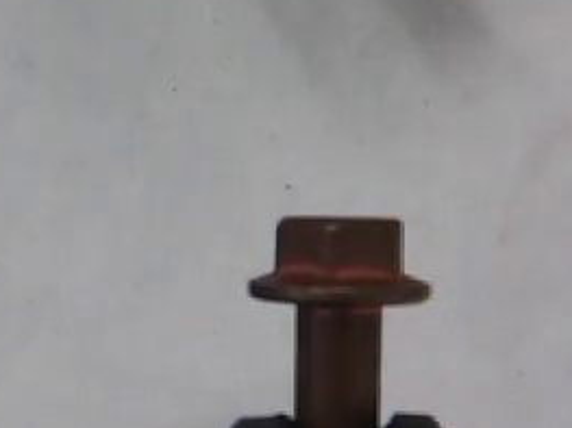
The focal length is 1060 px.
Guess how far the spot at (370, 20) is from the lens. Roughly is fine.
About 37 cm.
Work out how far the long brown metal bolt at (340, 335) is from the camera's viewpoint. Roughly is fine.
About 11 cm.
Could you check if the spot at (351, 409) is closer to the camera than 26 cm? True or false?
True.
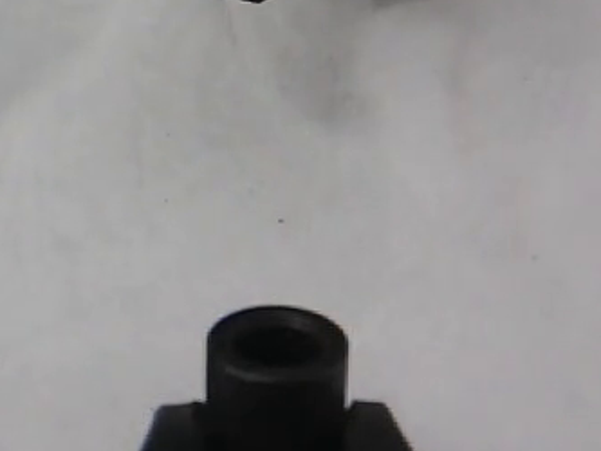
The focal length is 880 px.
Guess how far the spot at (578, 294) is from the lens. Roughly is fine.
About 33 cm.
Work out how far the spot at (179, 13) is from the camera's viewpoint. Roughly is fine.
About 38 cm.
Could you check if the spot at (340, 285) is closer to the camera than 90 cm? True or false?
True.
